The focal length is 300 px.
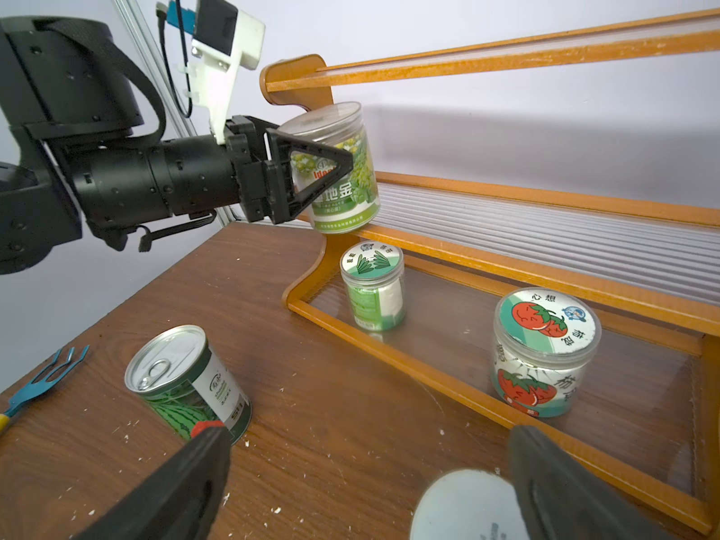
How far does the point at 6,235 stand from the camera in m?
0.189

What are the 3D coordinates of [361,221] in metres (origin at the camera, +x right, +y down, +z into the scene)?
(0.002, -0.048, 0.320)

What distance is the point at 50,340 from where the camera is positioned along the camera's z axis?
0.532 metres

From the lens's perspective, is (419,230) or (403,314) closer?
(419,230)

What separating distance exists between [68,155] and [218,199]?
9.8cm

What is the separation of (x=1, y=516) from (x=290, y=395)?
33.4 cm

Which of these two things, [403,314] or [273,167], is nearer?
[273,167]

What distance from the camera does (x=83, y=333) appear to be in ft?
1.826

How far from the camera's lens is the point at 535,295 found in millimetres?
301

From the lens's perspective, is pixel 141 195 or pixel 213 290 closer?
pixel 141 195

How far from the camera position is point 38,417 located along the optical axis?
421 mm

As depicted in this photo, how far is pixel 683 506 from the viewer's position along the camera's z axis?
0.228 m

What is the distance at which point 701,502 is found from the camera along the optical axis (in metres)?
0.229

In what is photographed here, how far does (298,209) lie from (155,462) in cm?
32.0

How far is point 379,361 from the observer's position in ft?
1.317

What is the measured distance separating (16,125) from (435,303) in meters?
0.439

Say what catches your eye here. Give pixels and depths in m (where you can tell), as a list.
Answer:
- shelf (518, 56)
- green-label jar (357, 196): 0.305 m
- tomato-lid jar (542, 356): 0.255 m
- leaf-lid jar (372, 289): 0.374 m
- white-lidded tin (462, 505): 0.188 m

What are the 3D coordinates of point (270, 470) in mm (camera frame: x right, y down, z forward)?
(-96, 200, 319)
